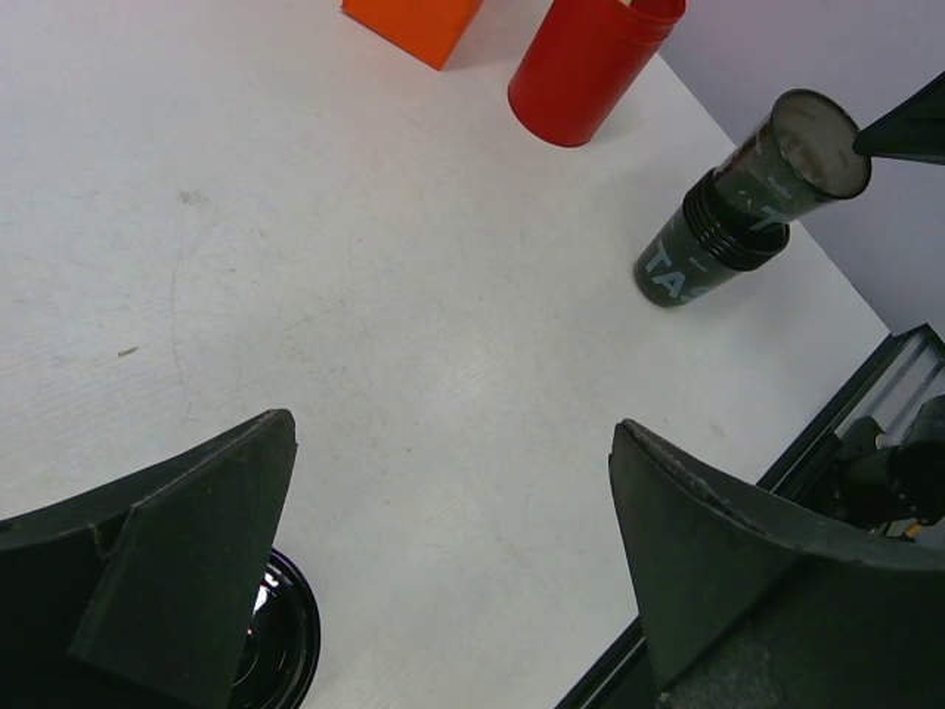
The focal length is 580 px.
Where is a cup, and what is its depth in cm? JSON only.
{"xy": [795, 166], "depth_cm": 40.2}
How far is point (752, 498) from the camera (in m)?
0.091
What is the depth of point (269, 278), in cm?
42.5
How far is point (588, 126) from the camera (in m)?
0.583
